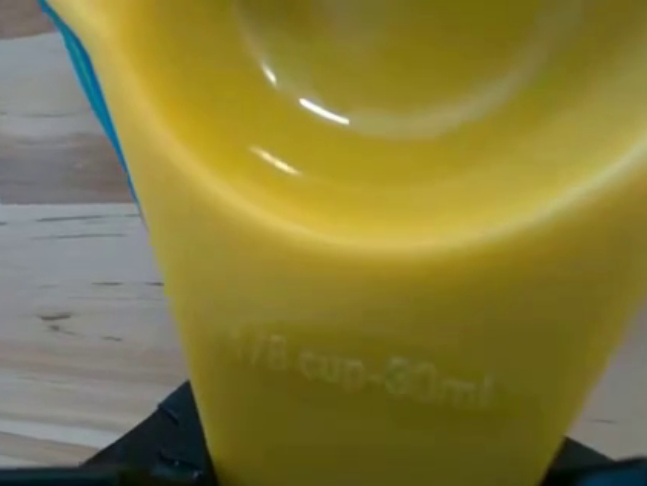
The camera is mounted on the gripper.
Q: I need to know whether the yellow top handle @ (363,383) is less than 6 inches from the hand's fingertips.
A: yes
